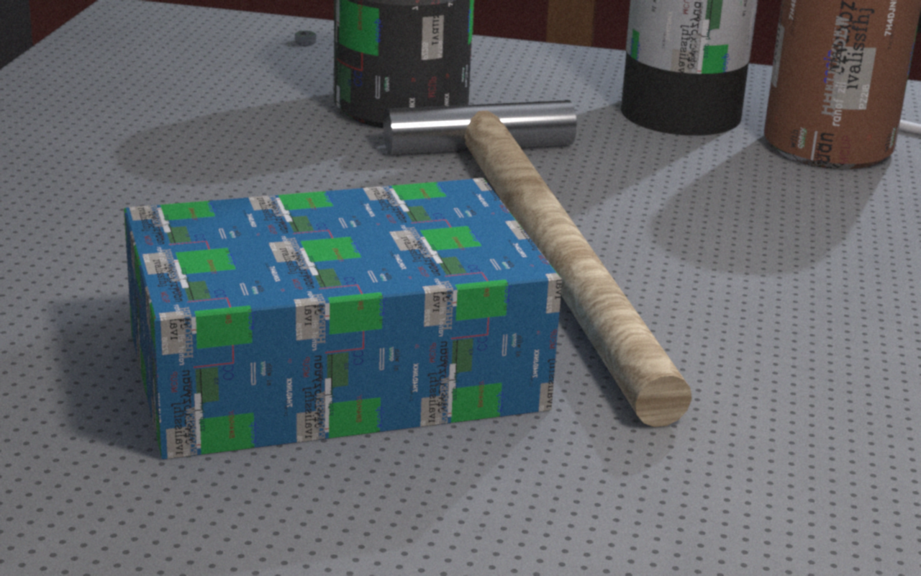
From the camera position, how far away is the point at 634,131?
967 mm

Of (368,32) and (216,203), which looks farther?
(368,32)

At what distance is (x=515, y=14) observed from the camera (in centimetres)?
352.8

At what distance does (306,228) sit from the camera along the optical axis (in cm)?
67.5

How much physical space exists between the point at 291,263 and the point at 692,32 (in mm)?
382

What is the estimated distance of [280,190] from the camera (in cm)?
86.6

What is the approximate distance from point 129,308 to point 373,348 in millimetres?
138

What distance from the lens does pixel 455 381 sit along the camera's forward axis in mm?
651

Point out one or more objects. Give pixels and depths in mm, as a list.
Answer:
- box (337, 315): 621 mm
- nut (305, 38): 1081 mm

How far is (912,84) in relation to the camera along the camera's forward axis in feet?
3.494

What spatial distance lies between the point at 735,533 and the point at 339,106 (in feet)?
1.484

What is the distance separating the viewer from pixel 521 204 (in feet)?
2.670

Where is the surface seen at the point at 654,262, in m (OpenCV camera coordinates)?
(0.099, -0.013, 0.806)

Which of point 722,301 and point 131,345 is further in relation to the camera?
point 722,301

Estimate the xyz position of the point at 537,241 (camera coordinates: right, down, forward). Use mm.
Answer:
(38, -23, 784)

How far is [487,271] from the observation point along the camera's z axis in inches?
25.43

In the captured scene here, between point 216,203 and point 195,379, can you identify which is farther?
point 216,203
